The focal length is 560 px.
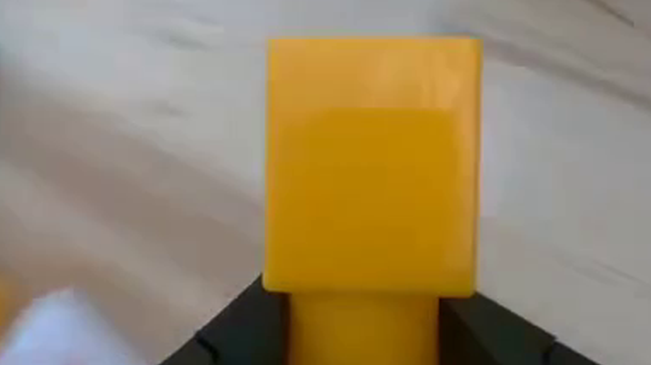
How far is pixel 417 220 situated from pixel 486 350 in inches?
0.81

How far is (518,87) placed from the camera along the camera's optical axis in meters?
0.174

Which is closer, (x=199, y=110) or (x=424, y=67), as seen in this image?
(x=424, y=67)

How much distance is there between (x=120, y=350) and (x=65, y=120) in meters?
0.089

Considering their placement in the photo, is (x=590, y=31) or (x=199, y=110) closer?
(x=590, y=31)

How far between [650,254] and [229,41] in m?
0.150

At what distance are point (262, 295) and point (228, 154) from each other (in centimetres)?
10.8

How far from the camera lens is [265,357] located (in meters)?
0.070

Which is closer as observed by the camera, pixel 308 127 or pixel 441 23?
pixel 308 127

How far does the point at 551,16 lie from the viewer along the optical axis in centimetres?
17.6

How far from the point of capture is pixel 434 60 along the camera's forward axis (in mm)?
80

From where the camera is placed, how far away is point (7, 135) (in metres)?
0.212

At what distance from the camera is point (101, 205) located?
0.650 ft

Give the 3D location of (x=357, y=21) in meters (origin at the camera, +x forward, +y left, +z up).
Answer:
(0.190, -0.011, 0.054)

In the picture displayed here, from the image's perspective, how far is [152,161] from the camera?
197 mm

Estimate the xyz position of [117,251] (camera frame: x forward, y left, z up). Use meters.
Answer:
(0.194, 0.074, -0.025)

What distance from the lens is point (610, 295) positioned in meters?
0.158

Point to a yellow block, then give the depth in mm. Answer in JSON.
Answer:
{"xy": [373, 214], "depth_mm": 83}
